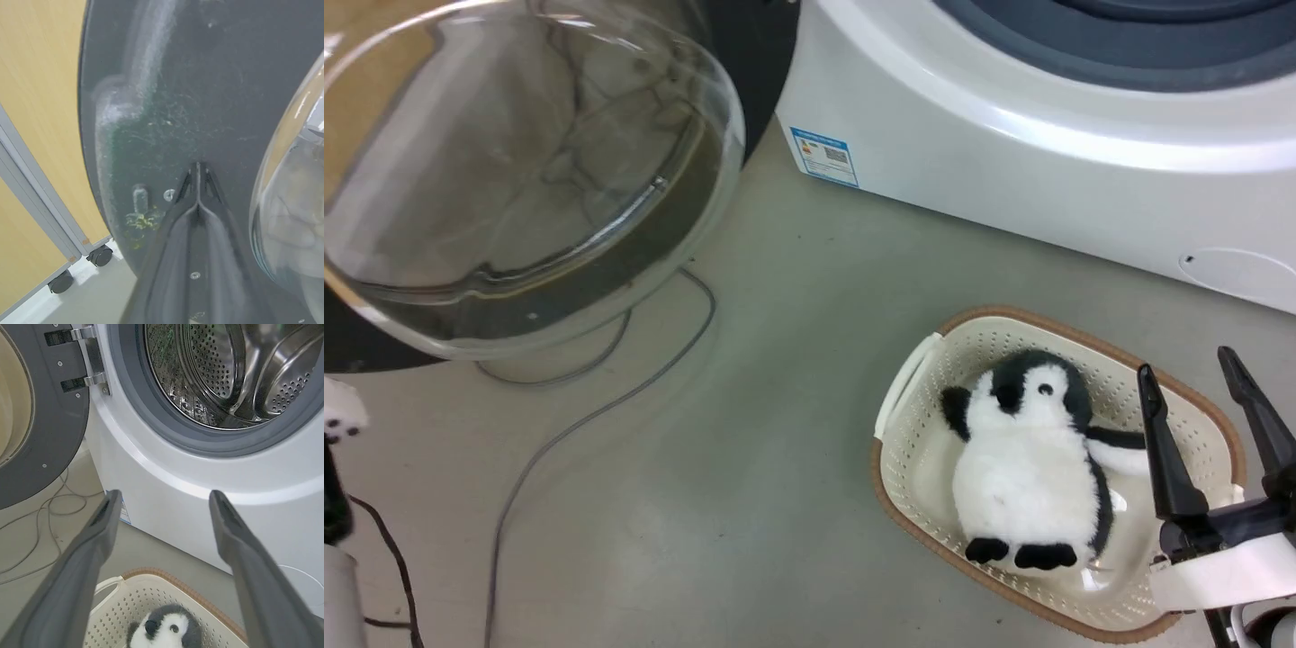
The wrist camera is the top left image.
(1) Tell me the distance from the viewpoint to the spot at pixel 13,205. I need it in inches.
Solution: The camera is 21.3 in from the spot at pixel 13,205.
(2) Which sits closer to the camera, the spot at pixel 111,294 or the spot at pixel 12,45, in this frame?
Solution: The spot at pixel 12,45 is closer.
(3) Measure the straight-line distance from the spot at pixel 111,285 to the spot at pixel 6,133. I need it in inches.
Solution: It comes to 19.8 in.
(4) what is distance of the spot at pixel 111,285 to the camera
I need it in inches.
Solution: Around 27.3 in.
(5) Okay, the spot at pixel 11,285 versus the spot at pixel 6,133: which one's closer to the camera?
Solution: the spot at pixel 6,133
